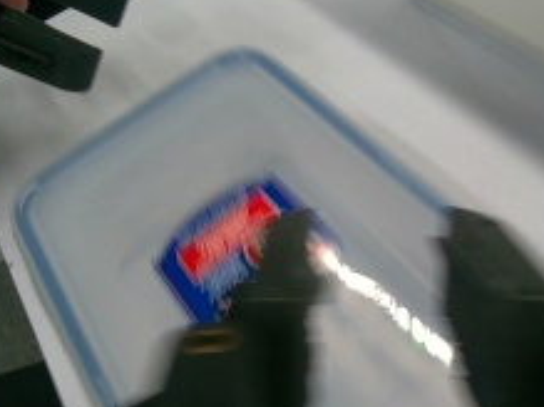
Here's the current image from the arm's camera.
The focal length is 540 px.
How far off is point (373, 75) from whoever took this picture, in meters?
0.304 m
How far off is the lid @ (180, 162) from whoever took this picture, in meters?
0.210 m
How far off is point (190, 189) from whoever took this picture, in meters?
0.200 m
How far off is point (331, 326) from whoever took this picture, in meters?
0.228 m
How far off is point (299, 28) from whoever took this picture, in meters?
0.346 m
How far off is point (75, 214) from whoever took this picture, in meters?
0.211 m
